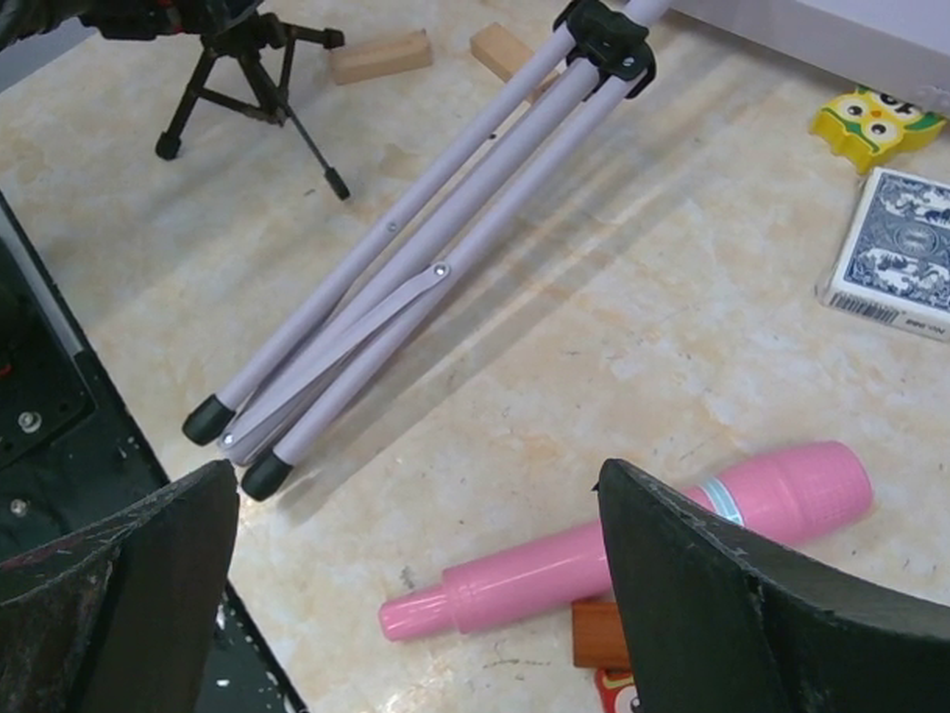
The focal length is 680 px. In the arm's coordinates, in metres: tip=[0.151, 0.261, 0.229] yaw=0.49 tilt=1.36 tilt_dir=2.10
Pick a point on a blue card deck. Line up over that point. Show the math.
Blue card deck: pixel (900, 281)
Where the gripper would land: (486, 610)
Offset right in the picture ≈ 0.228 m
Offset up in the picture ≈ 0.163 m
Picture right, in the arm's axes = (cos(yaw), sin(yaw)) = (cos(0.49), sin(0.49)) = (0.882, 0.471)
Picture up, in the arm's axes = (-sin(yaw), cos(yaw)) = (-0.471, 0.882)
Move = offset right × picture right + offset up × picture up = 0.228 × (0.882, 0.471) + 0.163 × (-0.471, 0.882) = (0.124, 0.251) m
Target = tip + move = (0.151, 0.261) + (0.124, 0.251) = (0.275, 0.512) m
Length of the move = √(0.124² + 0.251²) = 0.280 m
Lined up before moving (within 0.02 m)? 0.280 ≥ 0.02, so no
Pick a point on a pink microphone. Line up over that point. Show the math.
Pink microphone: pixel (796, 492)
Where the gripper would land: (486, 610)
Offset right in the picture ≈ 0.141 m
Offset up in the picture ≈ 0.044 m
Picture right, in the arm's axes = (cos(yaw), sin(yaw)) = (cos(0.49), sin(0.49)) = (0.882, 0.471)
Picture up, in the arm's axes = (-sin(yaw), cos(yaw)) = (-0.471, 0.882)
Move = offset right × picture right + offset up × picture up = 0.141 × (0.882, 0.471) + 0.044 × (-0.471, 0.882) = (0.104, 0.105) m
Target = tip + move = (0.151, 0.261) + (0.104, 0.105) = (0.255, 0.366) m
Length of the move = √(0.104² + 0.105²) = 0.148 m
Lined up before moving (within 0.02 m)? 0.148 ≥ 0.02, so no
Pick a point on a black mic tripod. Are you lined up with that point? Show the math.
Black mic tripod: pixel (262, 31)
Where the gripper would land: (486, 610)
Offset right in the picture ≈ -0.118 m
Offset up in the picture ≈ 0.321 m
Picture right, in the arm's axes = (cos(yaw), sin(yaw)) = (cos(0.49), sin(0.49)) = (0.882, 0.471)
Picture up, in the arm's axes = (-sin(yaw), cos(yaw)) = (-0.471, 0.882)
Move = offset right × picture right + offset up × picture up = -0.118 × (0.882, 0.471) + 0.321 × (-0.471, 0.882) = (-0.255, 0.228) m
Target = tip + move = (0.151, 0.261) + (-0.255, 0.228) = (-0.104, 0.489) m
Length of the move = √((-0.255)² + 0.228²) = 0.342 m
Lined up (within 0.02 m)? 0.342 ≥ 0.02, so no
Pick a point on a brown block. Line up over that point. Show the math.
Brown block: pixel (392, 55)
Where the gripper would land: (486, 610)
Offset right in the picture ≈ -0.058 m
Offset up in the picture ≈ 0.401 m
Picture right, in the arm's axes = (cos(yaw), sin(yaw)) = (cos(0.49), sin(0.49)) = (0.882, 0.471)
Picture up, in the arm's axes = (-sin(yaw), cos(yaw)) = (-0.471, 0.882)
Move = offset right × picture right + offset up × picture up = -0.058 × (0.882, 0.471) + 0.401 × (-0.471, 0.882) = (-0.240, 0.326) m
Target = tip + move = (0.151, 0.261) + (-0.240, 0.326) = (-0.089, 0.587) m
Length of the move = √((-0.240)² + 0.326²) = 0.405 m
Lined up before moving (within 0.02 m)? 0.405 ≥ 0.02, so no
